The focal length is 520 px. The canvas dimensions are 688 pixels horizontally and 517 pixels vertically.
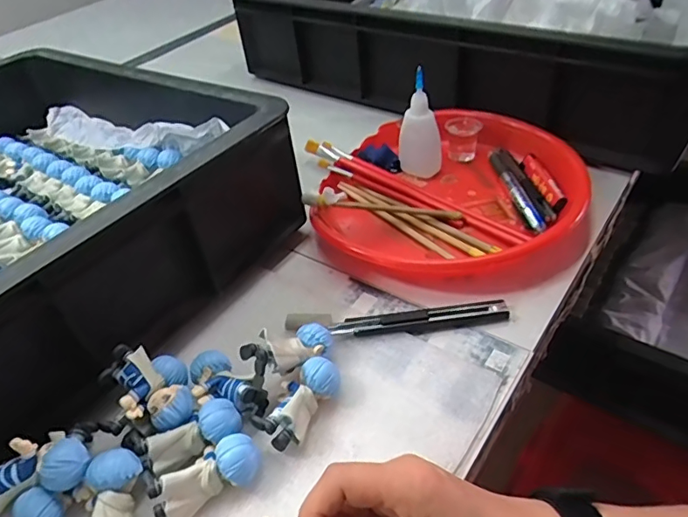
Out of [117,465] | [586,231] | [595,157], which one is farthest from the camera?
[595,157]

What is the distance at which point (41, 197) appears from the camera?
1.651 ft

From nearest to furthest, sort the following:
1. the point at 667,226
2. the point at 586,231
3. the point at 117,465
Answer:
the point at 117,465 < the point at 586,231 < the point at 667,226

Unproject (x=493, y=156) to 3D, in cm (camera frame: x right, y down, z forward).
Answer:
(15.6, -10.6, 54.4)

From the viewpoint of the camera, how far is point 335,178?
535 millimetres

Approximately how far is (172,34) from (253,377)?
84.5 centimetres

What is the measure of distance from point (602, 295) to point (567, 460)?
0.279 m

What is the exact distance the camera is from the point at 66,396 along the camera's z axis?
13.19 inches

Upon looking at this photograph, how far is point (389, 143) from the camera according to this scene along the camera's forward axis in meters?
0.566

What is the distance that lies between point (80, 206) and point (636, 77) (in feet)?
1.682

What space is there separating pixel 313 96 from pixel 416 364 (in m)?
0.466

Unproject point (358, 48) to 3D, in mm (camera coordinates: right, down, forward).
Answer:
(17, -253, 629)

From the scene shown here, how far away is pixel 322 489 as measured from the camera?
0.794 ft

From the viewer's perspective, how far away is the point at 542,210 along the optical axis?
0.459 m

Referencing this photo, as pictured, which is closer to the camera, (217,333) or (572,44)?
(217,333)

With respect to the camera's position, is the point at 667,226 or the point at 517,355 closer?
the point at 517,355

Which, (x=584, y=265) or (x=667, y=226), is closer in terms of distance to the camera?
(x=584, y=265)

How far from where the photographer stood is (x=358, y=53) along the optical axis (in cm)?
63.3

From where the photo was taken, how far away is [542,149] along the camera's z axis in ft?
1.685

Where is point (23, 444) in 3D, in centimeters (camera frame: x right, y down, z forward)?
(-18.1, 10.5, 29.5)

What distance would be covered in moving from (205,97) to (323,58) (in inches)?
10.46

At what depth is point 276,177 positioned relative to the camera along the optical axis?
0.449 metres
